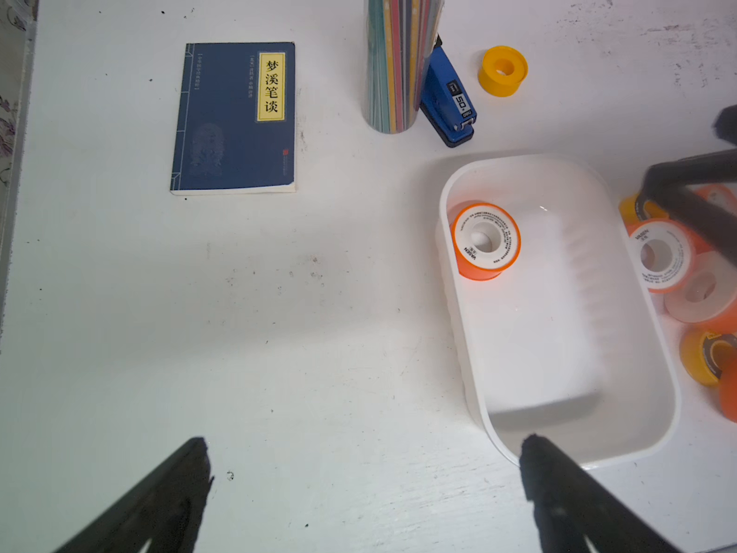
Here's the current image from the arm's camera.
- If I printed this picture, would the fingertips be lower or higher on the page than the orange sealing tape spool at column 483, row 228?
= lower
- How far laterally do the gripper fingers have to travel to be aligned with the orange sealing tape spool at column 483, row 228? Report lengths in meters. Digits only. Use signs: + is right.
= +0.110
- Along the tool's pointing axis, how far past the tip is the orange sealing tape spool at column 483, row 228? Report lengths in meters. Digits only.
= 0.240
